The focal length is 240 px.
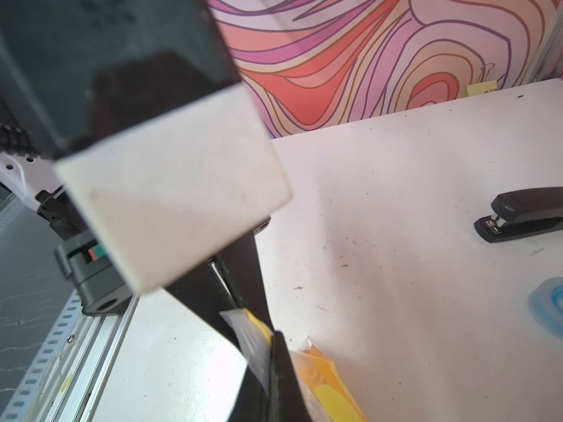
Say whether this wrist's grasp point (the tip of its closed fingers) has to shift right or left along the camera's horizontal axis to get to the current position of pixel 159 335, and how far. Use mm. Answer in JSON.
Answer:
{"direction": "left", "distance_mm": 152}

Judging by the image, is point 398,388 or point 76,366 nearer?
point 398,388

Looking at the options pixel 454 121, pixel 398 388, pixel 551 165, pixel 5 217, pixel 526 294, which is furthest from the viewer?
pixel 5 217

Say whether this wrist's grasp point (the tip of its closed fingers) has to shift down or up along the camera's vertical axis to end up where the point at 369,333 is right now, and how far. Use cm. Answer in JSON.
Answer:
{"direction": "down", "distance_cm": 6.9}

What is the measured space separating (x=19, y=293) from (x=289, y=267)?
46.7cm

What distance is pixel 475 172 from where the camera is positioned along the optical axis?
0.349m

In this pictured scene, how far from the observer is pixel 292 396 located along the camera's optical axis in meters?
0.064

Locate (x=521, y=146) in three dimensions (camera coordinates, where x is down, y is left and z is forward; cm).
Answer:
(-9.0, -35.5, 36.2)

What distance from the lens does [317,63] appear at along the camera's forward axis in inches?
18.70

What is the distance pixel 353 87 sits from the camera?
503mm

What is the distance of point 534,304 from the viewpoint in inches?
9.05

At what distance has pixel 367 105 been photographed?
527 mm

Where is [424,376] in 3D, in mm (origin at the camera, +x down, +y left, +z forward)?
(140, -131, 220)

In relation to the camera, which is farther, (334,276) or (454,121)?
(454,121)

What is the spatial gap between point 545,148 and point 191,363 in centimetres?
54.6

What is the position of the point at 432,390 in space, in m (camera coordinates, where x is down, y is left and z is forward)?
(0.148, -0.133, 0.213)

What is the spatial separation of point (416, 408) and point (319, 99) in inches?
19.69

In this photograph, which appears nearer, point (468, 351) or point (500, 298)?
point (468, 351)

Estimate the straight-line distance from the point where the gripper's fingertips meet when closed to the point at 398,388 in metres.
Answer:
0.192

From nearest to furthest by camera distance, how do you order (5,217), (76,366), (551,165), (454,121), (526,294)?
(526,294)
(76,366)
(551,165)
(454,121)
(5,217)

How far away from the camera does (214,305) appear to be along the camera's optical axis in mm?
107

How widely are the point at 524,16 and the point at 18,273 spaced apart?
39.29 inches

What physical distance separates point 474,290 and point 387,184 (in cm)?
16.9

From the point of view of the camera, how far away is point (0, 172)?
247 mm

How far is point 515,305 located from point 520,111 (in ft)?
1.108

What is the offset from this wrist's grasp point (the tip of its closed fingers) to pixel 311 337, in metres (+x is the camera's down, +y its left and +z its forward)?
(0.078, -0.034, 0.162)

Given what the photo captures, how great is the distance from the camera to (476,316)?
240mm
